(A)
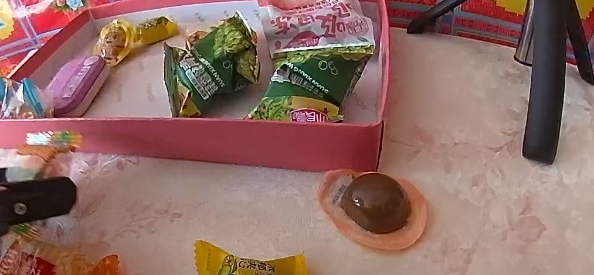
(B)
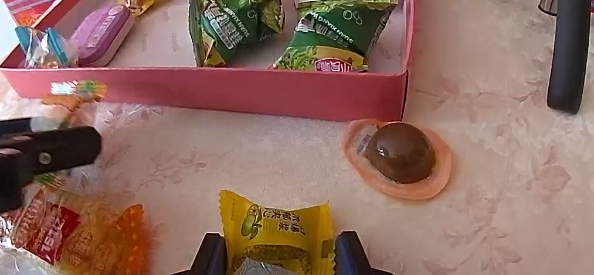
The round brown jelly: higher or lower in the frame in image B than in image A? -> higher
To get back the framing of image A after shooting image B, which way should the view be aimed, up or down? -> up
